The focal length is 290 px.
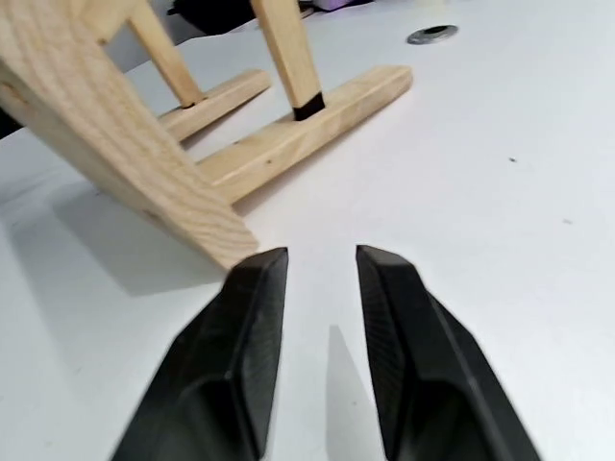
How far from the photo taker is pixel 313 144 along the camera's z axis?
8.20 inches

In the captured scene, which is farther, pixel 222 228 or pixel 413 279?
pixel 222 228

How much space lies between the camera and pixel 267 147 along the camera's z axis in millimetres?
194

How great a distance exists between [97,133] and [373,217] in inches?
5.11

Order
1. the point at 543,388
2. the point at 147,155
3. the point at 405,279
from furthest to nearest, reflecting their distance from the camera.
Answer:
the point at 147,155
the point at 543,388
the point at 405,279

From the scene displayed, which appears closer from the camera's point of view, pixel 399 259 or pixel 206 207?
pixel 399 259

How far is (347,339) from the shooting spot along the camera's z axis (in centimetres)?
12.1

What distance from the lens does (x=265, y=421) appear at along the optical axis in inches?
2.73

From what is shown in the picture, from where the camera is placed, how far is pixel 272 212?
190mm

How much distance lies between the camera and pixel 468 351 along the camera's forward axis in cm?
5.8

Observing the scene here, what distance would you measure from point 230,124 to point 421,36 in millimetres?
227

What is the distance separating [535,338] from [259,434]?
9.8 cm

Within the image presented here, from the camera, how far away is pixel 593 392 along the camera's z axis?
90 millimetres

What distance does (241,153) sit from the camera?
196 mm

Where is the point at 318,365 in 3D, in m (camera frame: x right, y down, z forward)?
(0.003, 0.049, 0.117)

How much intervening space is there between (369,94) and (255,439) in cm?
23.4

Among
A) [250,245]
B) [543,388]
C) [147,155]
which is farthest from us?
[250,245]

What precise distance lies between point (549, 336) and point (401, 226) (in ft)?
0.245

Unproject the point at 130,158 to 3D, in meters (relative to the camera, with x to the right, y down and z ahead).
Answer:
(-0.076, -0.036, 0.122)

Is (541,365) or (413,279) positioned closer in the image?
(413,279)

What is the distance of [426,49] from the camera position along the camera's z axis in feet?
0.956

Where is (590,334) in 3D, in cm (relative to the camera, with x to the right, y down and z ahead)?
(9.5, 3.1, 9.8)

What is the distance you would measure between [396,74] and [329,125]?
0.268 ft
